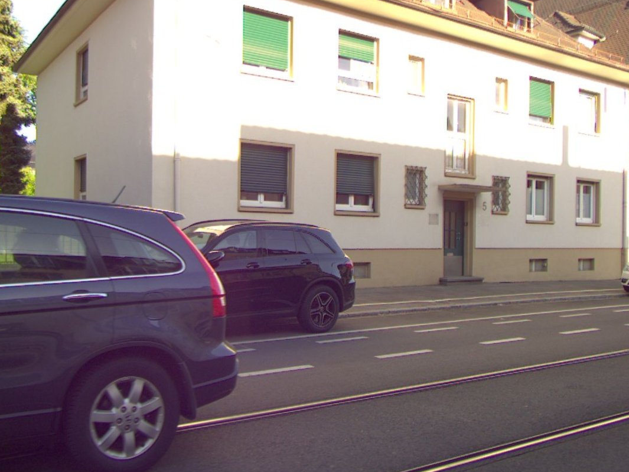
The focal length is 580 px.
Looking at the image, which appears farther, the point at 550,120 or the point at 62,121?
the point at 550,120

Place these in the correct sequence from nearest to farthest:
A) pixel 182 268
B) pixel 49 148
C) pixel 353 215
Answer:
1. pixel 182 268
2. pixel 353 215
3. pixel 49 148

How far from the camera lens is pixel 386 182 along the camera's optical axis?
1532 cm

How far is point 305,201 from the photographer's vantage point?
44.8 feet

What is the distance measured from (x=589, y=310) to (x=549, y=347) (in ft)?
15.8

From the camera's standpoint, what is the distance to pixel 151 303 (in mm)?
3550

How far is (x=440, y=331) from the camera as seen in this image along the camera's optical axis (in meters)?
9.19

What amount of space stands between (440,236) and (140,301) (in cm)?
1435

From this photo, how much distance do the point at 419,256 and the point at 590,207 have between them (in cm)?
873

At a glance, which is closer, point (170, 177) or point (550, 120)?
point (170, 177)

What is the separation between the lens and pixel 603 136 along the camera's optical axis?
21.9 metres

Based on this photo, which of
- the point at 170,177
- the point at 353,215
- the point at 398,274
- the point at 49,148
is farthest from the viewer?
the point at 49,148

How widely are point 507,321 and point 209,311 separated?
772 centimetres

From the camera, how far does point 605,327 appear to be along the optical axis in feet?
33.3

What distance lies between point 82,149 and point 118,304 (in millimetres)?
12341

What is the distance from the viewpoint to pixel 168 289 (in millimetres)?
3657

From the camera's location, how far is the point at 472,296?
45.0 feet

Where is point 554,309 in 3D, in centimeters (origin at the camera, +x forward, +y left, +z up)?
(1253, -471, -140)

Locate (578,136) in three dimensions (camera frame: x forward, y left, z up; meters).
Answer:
(20.95, -8.66, 3.19)

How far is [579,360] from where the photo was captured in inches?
294

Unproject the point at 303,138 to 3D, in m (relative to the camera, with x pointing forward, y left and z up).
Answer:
(13.57, 0.30, 2.17)

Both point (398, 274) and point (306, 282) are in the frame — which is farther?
point (398, 274)

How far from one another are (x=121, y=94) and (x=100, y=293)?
9.99 metres
